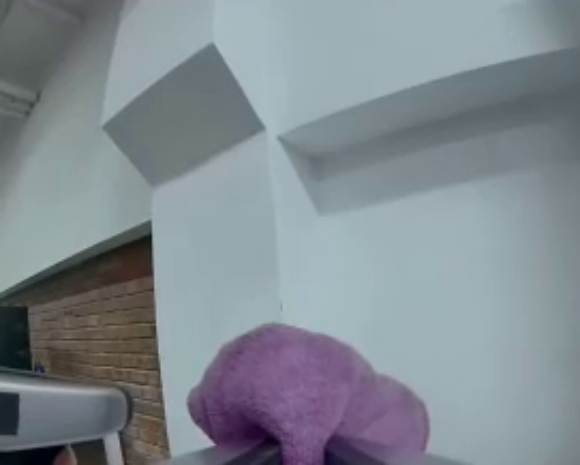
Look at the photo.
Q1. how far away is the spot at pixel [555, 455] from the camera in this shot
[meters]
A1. 0.419 meters

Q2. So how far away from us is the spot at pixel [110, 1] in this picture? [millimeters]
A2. 1586 millimeters

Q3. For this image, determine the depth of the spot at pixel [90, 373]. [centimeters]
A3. 132.6 centimeters

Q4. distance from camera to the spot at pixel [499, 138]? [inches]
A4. 23.4 inches

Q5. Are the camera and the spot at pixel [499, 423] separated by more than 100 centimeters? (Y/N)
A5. N

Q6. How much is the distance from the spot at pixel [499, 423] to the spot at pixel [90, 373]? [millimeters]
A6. 1641 millimeters

